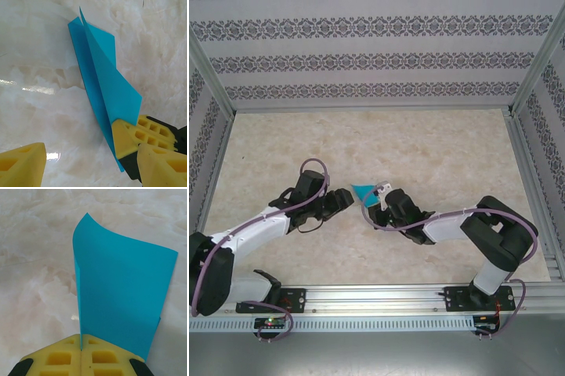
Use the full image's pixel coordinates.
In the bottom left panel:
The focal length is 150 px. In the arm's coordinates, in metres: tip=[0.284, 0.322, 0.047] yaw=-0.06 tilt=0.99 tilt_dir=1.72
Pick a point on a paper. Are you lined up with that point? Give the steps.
Paper: pixel (120, 294)
Spot straight below the gripper: (96, 348)
Offset right in the image ≈ 0.025 m
Offset up in the image ≈ 0.045 m
Image right, in the arm's axes = (cos(yaw), sin(yaw)) = (cos(-0.06), sin(-0.06)) = (0.998, -0.060)
Image up, in the arm's axes = (-sin(yaw), cos(yaw)) = (0.060, 0.998)
Move = offset right × image right + offset up × image up = 0.025 × (0.998, -0.060) + 0.045 × (0.060, 0.998) = (0.028, 0.043) m
Goal = tip + move = (0.284, 0.322) + (0.028, 0.043) = (0.312, 0.365) m
Length of the move = √(0.028² + 0.043²) = 0.051 m
Lined up (within 0.02 m)? 0.051 ≥ 0.02, so no
